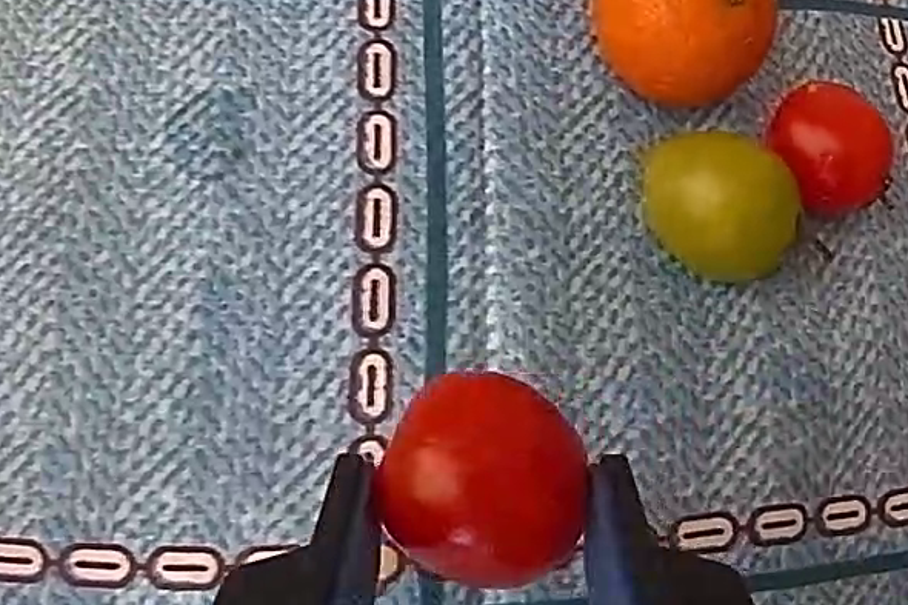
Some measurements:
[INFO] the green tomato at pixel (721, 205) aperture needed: 3.2 cm.
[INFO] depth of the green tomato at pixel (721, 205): 17.1 cm.
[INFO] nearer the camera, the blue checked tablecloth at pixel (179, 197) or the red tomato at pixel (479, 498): The red tomato.
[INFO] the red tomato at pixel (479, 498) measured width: 2.6 cm.
